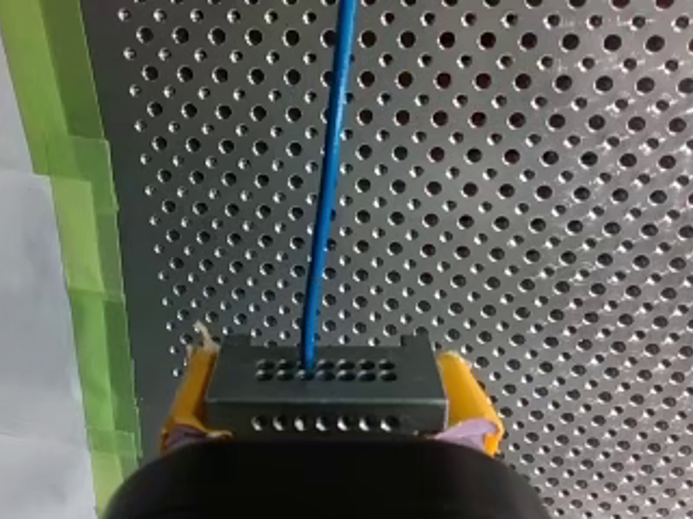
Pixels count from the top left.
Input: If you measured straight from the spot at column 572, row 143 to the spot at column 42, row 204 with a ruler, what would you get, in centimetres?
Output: About 32.0 cm.
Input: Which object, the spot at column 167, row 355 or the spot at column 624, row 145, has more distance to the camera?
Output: The spot at column 167, row 355.
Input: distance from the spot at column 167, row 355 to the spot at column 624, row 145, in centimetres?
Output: About 31.9 cm.
